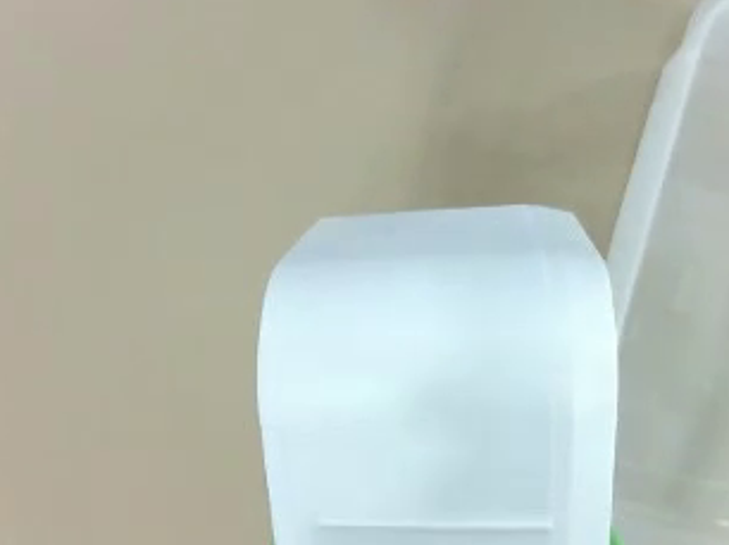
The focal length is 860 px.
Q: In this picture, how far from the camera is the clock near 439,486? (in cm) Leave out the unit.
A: 10.4
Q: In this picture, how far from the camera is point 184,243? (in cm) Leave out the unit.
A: 51.3
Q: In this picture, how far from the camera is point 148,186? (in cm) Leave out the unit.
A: 51.1
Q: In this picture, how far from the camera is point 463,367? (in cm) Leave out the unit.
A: 10.1
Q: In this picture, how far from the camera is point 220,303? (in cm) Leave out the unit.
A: 51.5
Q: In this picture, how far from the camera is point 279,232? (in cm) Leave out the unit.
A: 51.4
